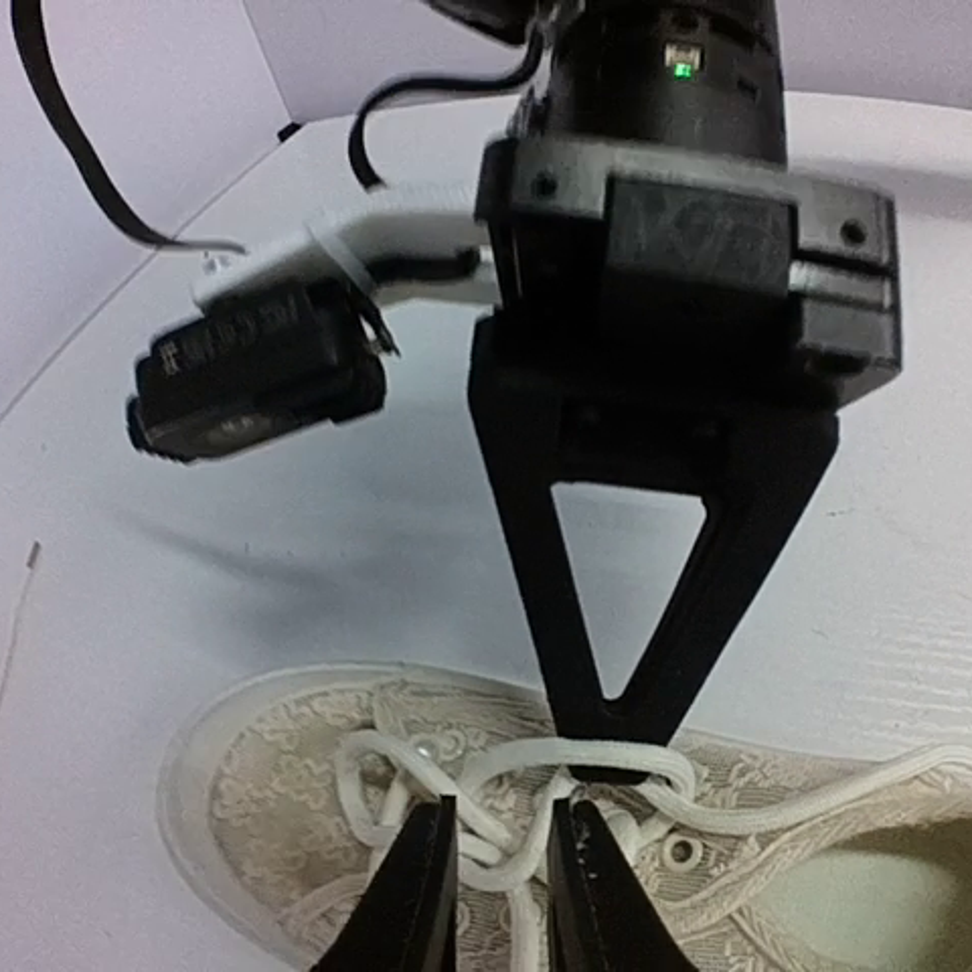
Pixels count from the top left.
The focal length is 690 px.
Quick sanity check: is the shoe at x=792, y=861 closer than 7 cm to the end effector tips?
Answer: yes
